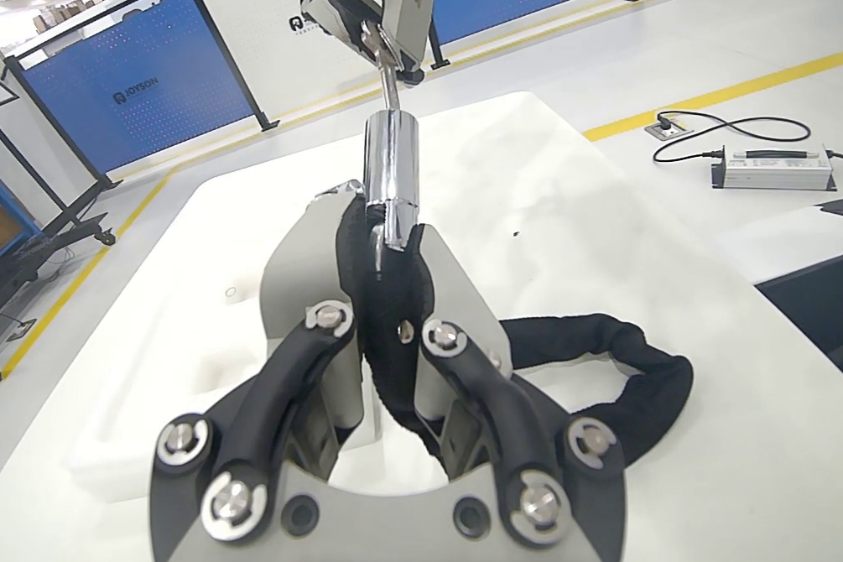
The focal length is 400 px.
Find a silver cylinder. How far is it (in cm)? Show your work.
Location: (389, 129)
Edges: (364, 179), (418, 179)
Size in the image = 418 - 364 = 54 px
True size ≈ 1.7 cm
Distance from the camera = focal length * true size / size in the image = 400 * 1.7 / 54 = 12.6 cm
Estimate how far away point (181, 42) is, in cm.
282.3
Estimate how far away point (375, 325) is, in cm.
11.0
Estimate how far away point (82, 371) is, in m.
0.390
